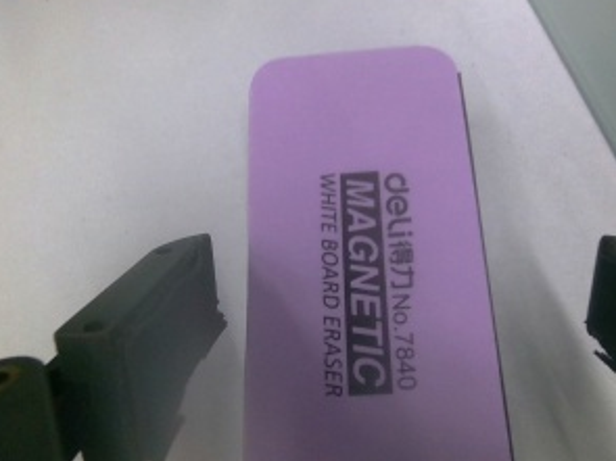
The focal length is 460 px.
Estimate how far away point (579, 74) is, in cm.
13.3
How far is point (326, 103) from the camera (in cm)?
10.6
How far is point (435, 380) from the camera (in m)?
0.087
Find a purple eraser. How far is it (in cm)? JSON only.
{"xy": [374, 403], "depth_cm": 8.6}
